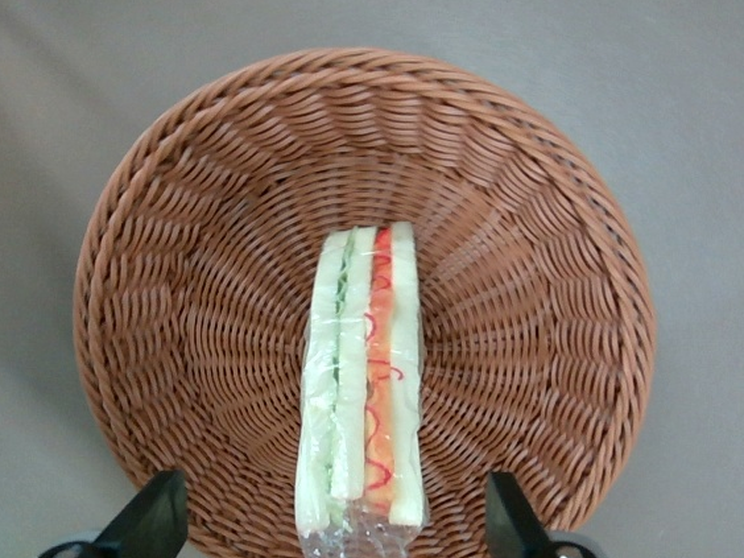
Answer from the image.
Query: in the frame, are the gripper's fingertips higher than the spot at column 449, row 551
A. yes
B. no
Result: A
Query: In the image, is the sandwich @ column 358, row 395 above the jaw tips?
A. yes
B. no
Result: A
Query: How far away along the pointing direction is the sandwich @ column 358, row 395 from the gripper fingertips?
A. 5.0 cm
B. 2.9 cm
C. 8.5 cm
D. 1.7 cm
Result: A
